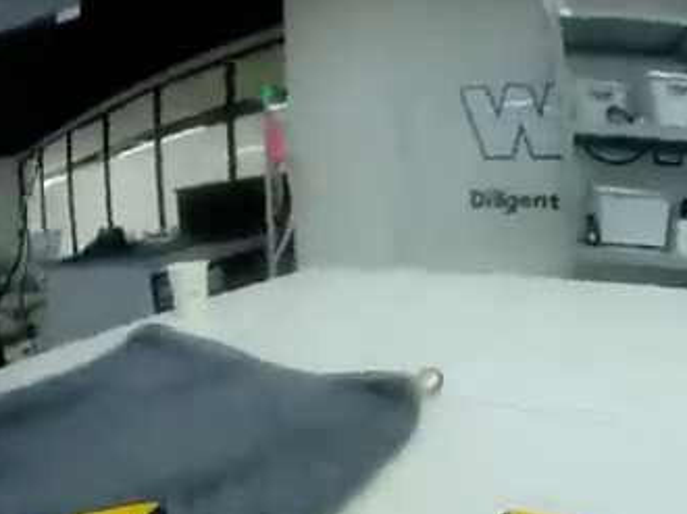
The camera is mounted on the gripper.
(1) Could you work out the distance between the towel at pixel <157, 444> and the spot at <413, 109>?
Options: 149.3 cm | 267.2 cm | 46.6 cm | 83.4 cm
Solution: 267.2 cm
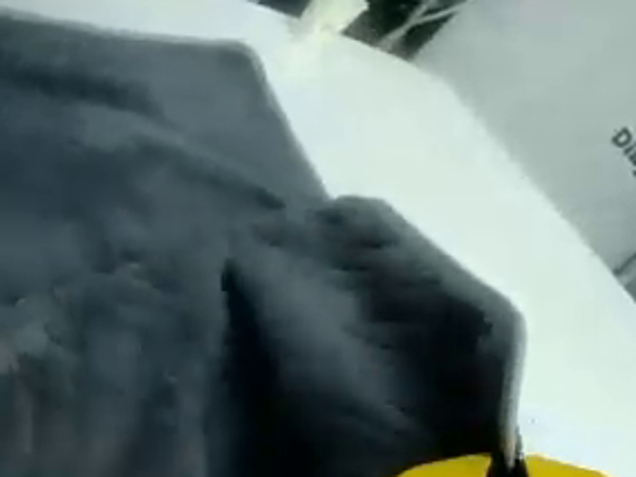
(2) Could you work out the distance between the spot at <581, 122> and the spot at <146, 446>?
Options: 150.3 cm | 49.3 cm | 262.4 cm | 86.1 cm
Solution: 262.4 cm
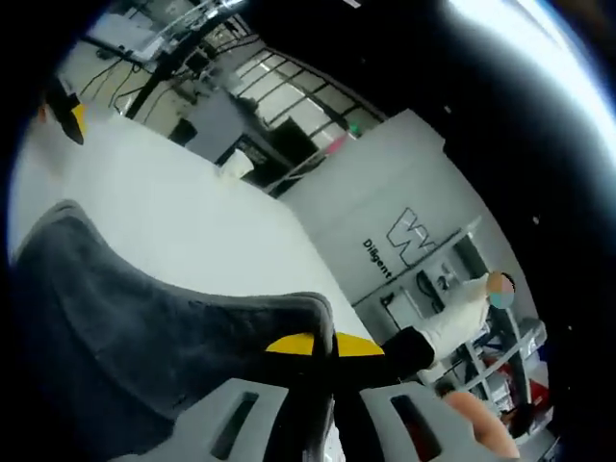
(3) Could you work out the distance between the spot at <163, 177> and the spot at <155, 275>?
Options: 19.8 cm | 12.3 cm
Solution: 19.8 cm
